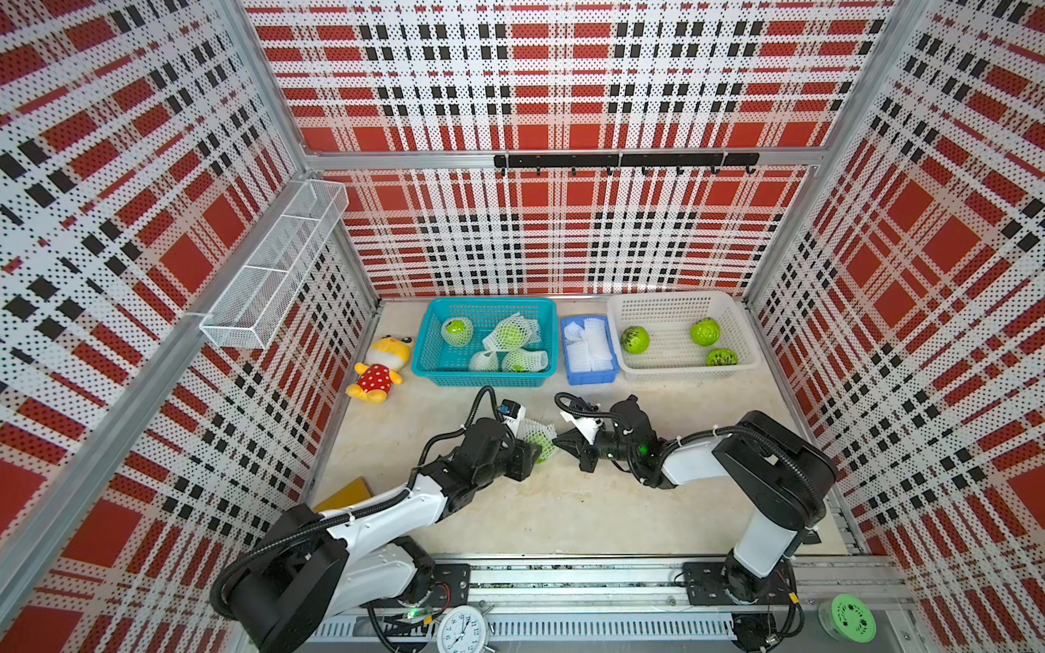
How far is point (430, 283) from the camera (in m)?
1.25
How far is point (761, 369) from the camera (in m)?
1.07
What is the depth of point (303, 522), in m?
0.44
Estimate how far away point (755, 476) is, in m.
0.48
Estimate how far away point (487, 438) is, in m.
0.65
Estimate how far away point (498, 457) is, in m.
0.74
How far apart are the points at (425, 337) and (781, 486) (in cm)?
82.8
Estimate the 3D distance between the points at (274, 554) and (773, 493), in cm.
56.6
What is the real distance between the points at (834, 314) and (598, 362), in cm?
55.2
